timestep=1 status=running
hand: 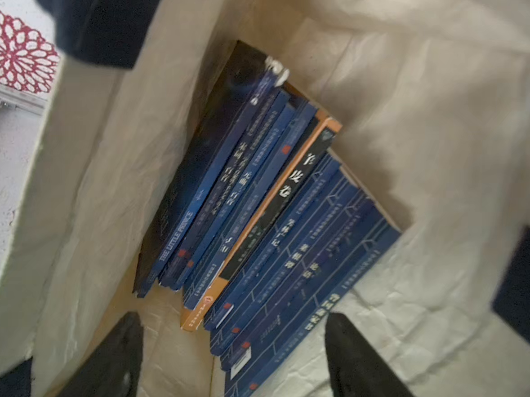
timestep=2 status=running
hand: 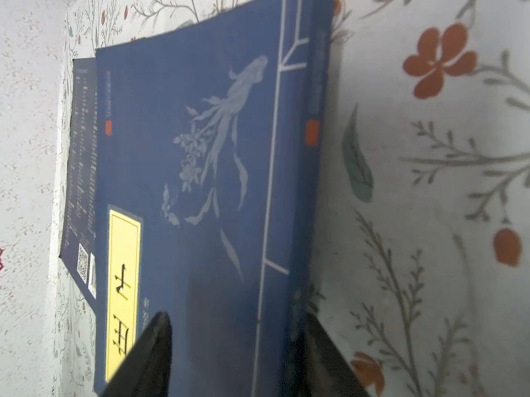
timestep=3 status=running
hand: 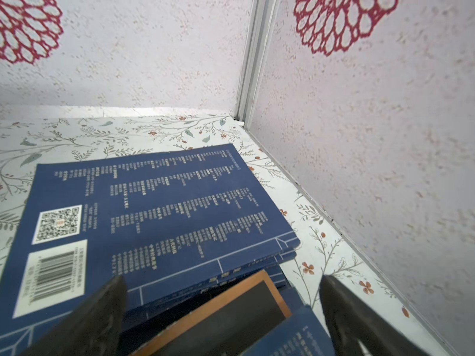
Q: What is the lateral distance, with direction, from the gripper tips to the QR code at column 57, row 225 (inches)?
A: Left by 4.9 in.
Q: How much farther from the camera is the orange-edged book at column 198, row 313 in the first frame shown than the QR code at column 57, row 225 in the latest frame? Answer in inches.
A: 4.4 in.
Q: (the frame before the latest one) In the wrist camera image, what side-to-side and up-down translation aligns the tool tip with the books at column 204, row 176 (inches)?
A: Left by 0.5 in, up by 1.2 in.
